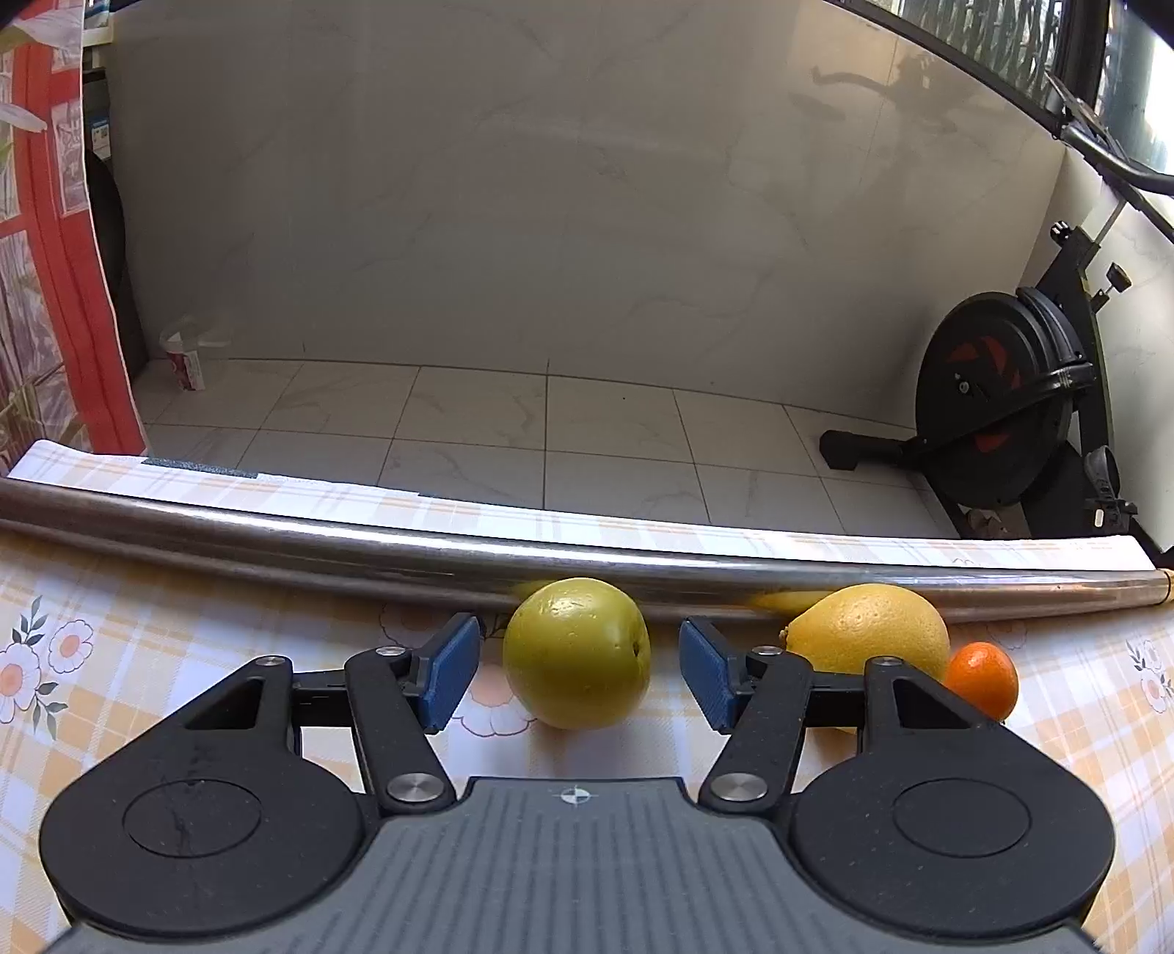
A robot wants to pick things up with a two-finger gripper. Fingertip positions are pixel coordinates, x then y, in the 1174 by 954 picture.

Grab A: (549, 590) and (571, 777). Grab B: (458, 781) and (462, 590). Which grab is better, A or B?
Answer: A

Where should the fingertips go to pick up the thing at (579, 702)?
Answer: [[474, 645], [674, 701]]

